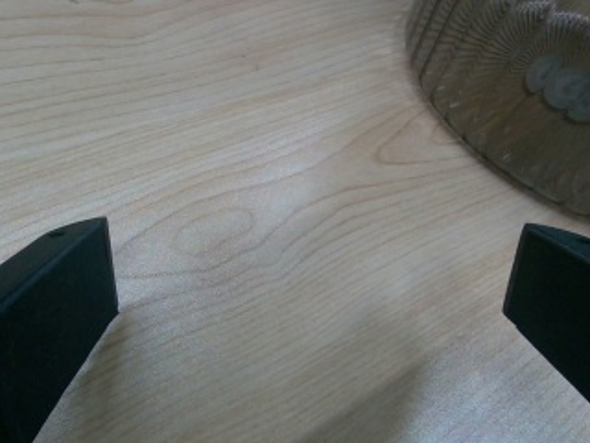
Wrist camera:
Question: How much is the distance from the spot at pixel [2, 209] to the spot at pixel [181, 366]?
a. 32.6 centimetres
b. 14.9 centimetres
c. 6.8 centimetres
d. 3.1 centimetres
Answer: c

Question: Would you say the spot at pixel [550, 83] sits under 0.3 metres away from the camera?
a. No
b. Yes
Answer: b

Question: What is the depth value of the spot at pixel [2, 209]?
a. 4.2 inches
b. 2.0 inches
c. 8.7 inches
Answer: a

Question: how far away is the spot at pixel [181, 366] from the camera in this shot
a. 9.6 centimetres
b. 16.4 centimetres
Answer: a

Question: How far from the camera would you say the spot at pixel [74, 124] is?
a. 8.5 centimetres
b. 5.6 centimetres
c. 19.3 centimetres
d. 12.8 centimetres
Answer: d

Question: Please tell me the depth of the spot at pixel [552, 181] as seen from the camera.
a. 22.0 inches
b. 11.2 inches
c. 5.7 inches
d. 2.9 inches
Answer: c

